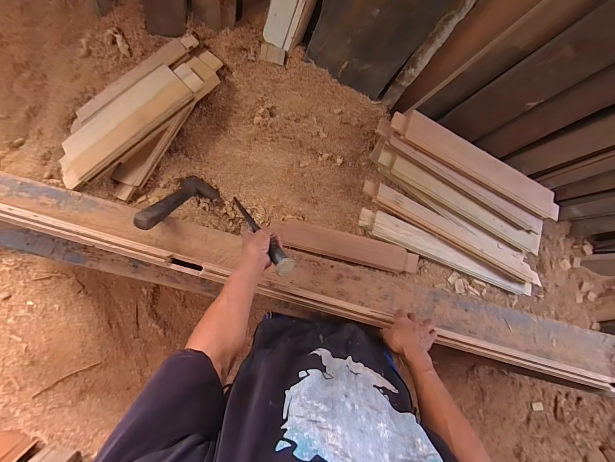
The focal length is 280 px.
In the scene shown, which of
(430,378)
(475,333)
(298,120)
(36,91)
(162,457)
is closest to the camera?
(162,457)

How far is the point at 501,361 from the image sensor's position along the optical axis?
727mm

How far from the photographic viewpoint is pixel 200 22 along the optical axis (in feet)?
3.000

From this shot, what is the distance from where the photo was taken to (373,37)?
0.791 m

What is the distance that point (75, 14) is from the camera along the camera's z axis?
38.05 inches

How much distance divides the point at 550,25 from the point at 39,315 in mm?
2080

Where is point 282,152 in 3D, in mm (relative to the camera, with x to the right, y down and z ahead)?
(-85, -273, 965)

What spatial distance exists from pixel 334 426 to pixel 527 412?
165.9 centimetres

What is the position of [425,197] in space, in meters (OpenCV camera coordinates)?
(0.420, -0.118, 0.992)

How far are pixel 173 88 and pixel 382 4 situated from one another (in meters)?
0.621

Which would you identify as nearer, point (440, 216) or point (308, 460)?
point (308, 460)

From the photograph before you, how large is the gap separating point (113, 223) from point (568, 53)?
120.6cm

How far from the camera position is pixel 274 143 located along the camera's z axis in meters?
0.951

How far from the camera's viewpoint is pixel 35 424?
1.181 metres

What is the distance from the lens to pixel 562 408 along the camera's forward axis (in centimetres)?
134.8

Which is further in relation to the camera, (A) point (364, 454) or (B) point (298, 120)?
(B) point (298, 120)

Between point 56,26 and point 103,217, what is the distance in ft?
2.675

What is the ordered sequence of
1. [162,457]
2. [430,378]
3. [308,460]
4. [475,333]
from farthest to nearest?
[475,333]
[430,378]
[308,460]
[162,457]

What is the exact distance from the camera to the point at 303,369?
13.91 inches

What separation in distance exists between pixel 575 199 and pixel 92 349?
2.103 m

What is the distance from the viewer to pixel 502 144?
3.171ft

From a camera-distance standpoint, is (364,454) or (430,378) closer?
(364,454)

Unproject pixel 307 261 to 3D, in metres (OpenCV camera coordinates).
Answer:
(-0.001, 0.085, 0.788)
